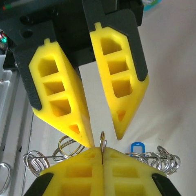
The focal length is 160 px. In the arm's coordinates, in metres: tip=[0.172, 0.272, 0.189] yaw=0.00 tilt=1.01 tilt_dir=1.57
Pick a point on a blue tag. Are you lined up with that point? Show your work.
Blue tag: pixel (136, 148)
Where the gripper would land if it went straight down: (102, 179)
Offset right in the picture ≈ 0.058 m
Offset up in the picture ≈ 0.046 m
Picture right, in the arm's axes = (cos(yaw), sin(yaw)) = (cos(0.00), sin(0.00)) = (1.000, 0.000)
Picture up, in the arm's axes = (-sin(yaw), cos(yaw)) = (0.000, 1.000)
Move = offset right × picture right + offset up × picture up = 0.058 × (1.000, 0.000) + 0.046 × (0.000, 1.000) = (0.058, 0.046) m
Target = tip + move = (0.172, 0.272) + (0.058, 0.046) = (0.230, 0.318) m
Length of the move = √(0.058² + 0.046²) = 0.074 m
Lined up (within 0.02 m)? 0.074 ≥ 0.02, so no
